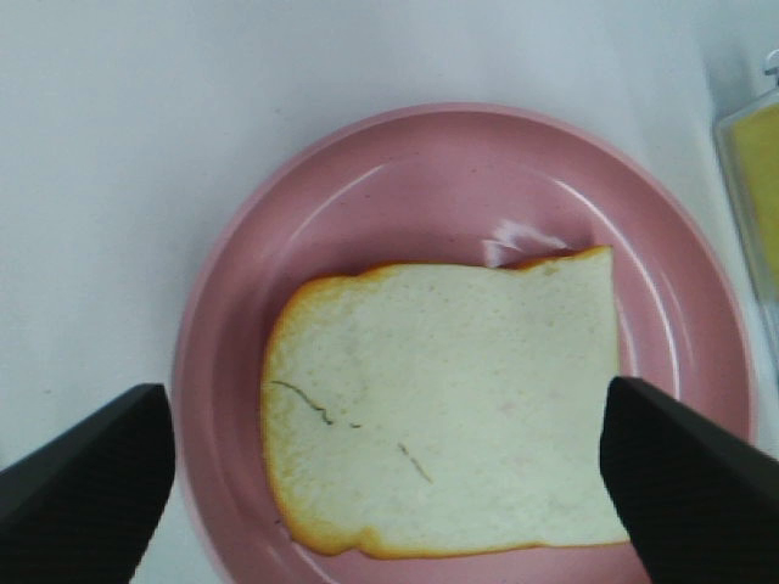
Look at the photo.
(1) Which side of the fingers is the pink plate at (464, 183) on, and how far over (centimetres)?
Solution: right by 3.2 centimeters
(2) Compute the up-down displacement of the pink plate from the gripper's pointing axis in the gripper's frame. In centimetres, please.
Solution: up by 1.9 centimeters
(3) Would the pink plate remain out ahead of the end effector after it moves 7 centimeters forward? Return a boolean.
Solution: true
